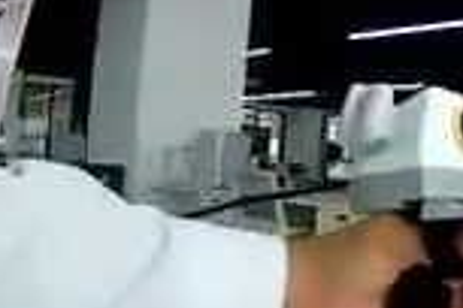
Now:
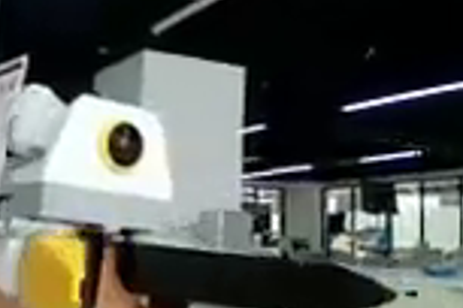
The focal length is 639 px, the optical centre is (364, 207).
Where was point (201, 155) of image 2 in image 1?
[204, 76]
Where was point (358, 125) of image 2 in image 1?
[363, 54]
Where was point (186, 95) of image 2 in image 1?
[191, 15]
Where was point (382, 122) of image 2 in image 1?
[388, 53]
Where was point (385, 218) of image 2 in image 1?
hidden
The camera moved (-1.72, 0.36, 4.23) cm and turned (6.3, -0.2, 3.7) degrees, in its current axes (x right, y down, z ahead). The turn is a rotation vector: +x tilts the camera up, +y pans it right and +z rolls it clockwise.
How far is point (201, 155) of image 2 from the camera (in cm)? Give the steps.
In image 1: (204, 76)
Lens distortion: too large to triangulate
Depth ≈ 502.7 cm
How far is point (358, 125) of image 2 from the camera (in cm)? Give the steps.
In image 1: (363, 54)
Lens distortion: small
Without the rotation = (363, 54) rotated by (-6.3, 0.2, -3.7) degrees = (358, 127)
Shift in y = 127 − 125 = 2 px, too small to triangulate
Depth ≈ 562.2 cm
